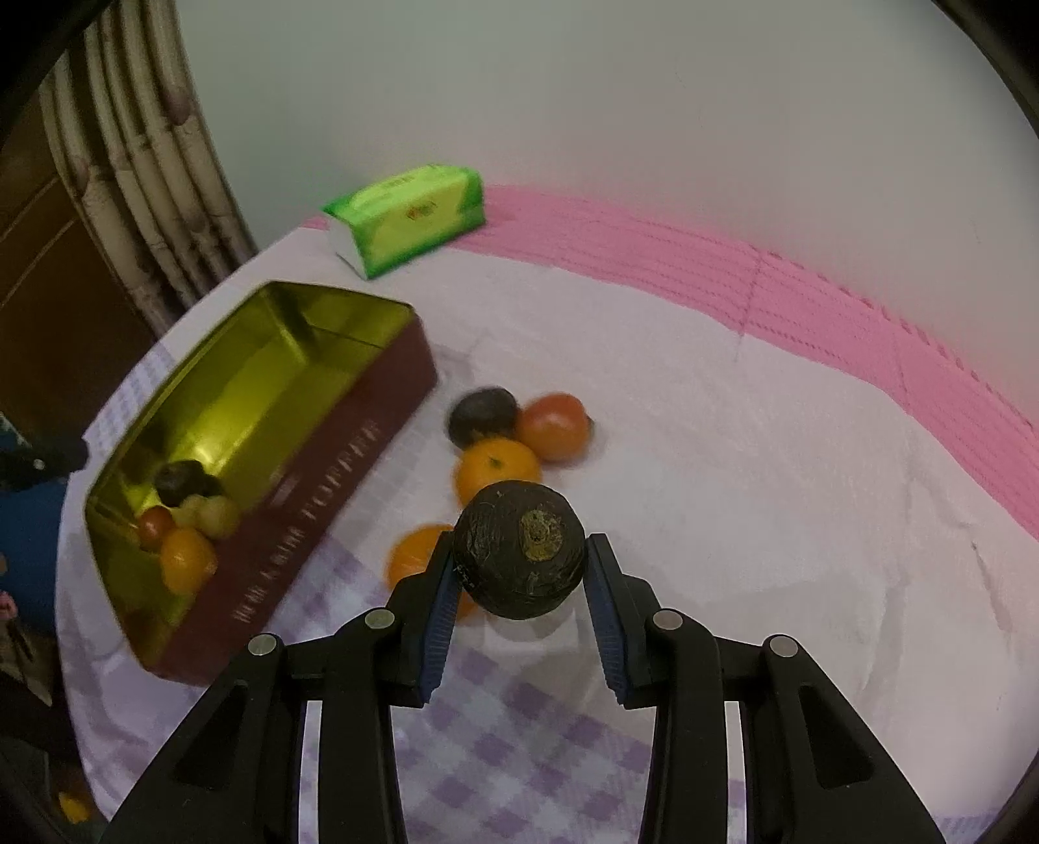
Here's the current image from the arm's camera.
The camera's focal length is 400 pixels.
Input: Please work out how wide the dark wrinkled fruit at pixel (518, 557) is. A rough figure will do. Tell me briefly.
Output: 36 mm wide.
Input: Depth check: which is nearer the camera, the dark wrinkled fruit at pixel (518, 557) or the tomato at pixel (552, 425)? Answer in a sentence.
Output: Pretty sure it's the dark wrinkled fruit.
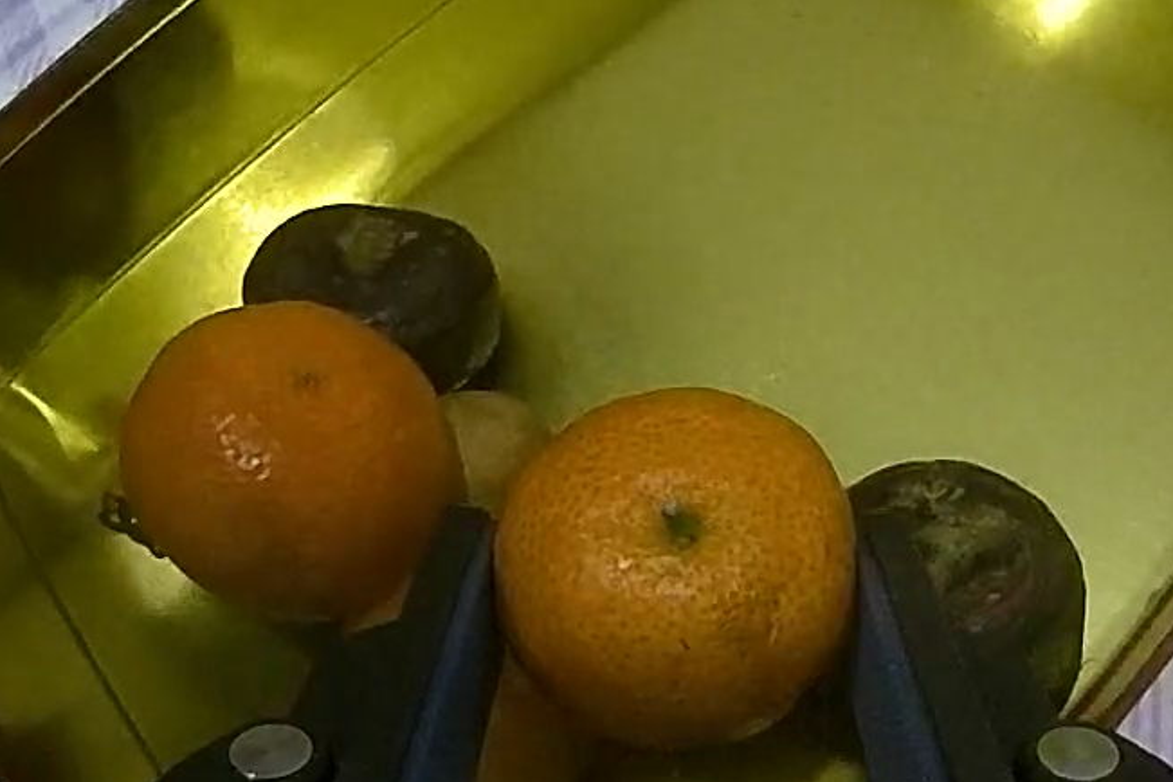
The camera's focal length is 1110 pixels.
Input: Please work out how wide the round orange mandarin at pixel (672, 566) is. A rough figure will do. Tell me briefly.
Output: 36 mm wide.
